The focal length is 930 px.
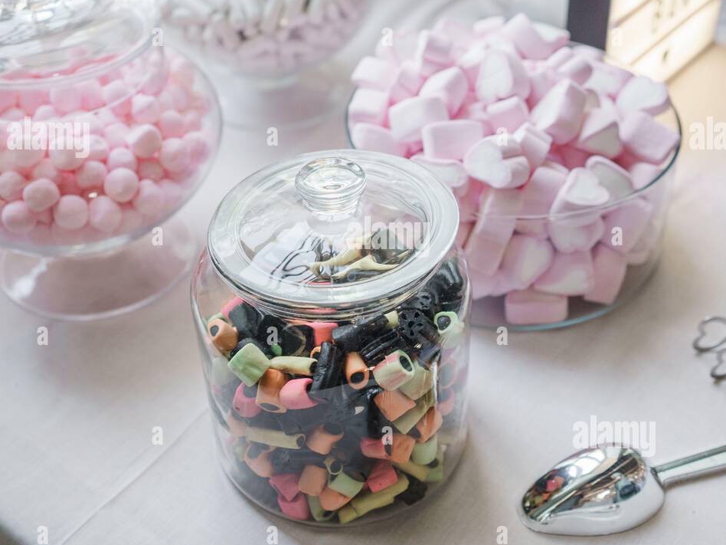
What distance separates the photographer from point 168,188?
0.85 meters

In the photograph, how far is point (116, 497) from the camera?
0.74m

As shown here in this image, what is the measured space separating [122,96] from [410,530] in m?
0.46

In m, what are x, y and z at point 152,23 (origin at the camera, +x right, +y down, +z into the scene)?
(-0.19, -0.22, 0.84)

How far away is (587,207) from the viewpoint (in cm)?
79

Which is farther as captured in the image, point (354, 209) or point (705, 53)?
point (705, 53)

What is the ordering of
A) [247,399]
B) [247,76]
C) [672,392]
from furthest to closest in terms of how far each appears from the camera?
[247,76] → [672,392] → [247,399]

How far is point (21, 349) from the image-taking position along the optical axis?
2.87 ft

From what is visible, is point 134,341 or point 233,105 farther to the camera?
point 233,105

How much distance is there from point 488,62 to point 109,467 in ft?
1.62

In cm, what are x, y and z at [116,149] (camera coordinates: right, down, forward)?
(-22, -11, 83)

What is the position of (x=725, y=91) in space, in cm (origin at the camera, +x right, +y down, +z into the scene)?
(45, -22, 114)

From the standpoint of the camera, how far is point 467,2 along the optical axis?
129 centimetres

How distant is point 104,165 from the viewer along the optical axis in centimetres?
82

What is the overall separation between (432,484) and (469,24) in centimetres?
71

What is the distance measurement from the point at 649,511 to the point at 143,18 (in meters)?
0.60

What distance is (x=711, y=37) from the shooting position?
1.21 m

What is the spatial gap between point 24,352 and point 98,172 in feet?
0.63

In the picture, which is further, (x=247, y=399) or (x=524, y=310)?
(x=524, y=310)

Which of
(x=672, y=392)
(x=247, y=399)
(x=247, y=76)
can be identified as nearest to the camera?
(x=247, y=399)

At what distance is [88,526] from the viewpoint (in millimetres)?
723

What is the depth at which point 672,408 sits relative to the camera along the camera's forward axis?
0.78m

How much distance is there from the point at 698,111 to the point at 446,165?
46 cm
